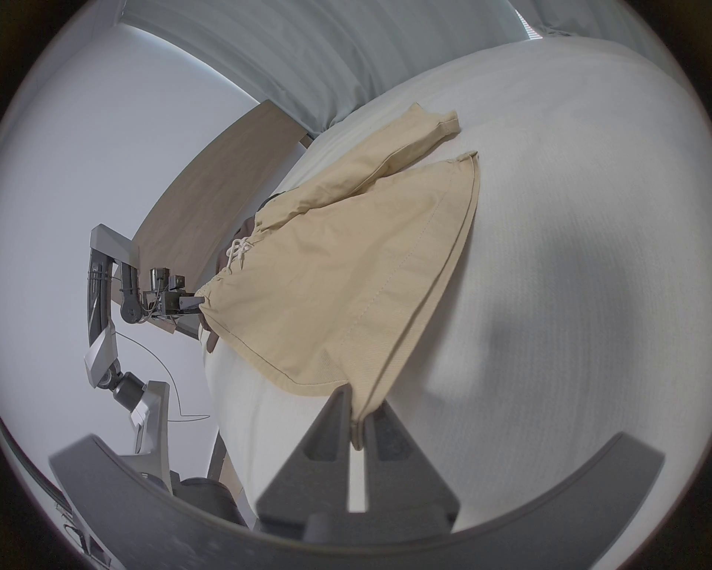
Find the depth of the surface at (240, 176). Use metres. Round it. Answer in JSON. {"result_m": 0.89}
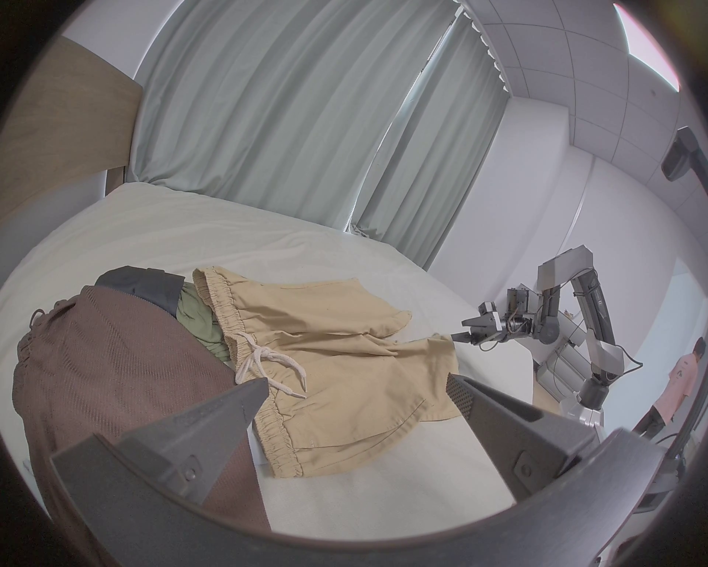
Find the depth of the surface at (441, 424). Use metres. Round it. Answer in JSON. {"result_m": 0.27}
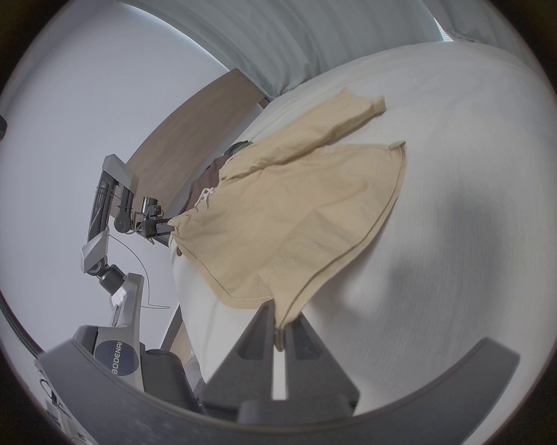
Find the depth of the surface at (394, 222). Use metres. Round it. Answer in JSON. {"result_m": 0.11}
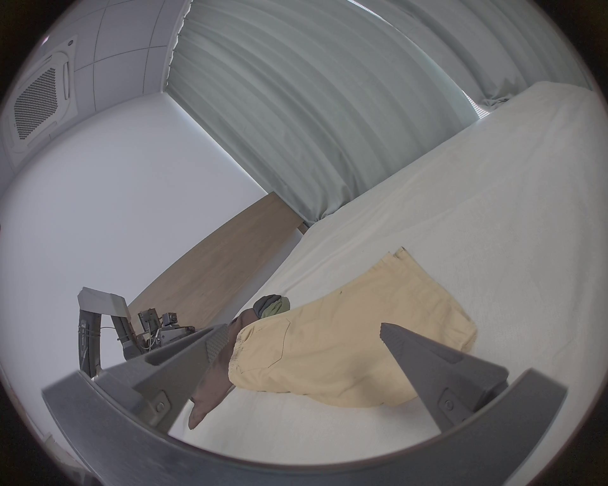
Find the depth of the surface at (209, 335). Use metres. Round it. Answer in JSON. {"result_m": 0.07}
